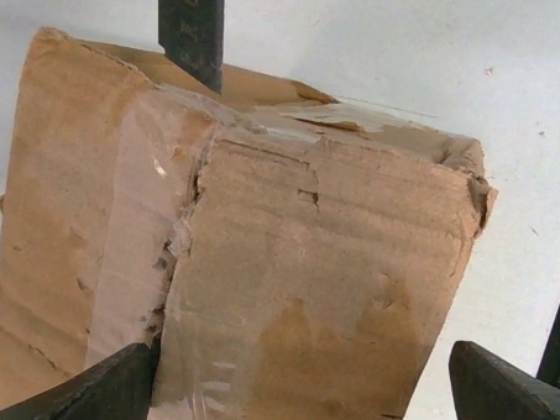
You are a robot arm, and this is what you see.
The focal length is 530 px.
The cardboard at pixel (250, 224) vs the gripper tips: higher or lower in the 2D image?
higher

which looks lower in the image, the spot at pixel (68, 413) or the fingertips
the spot at pixel (68, 413)

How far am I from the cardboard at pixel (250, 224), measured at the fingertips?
approx 1.7 in

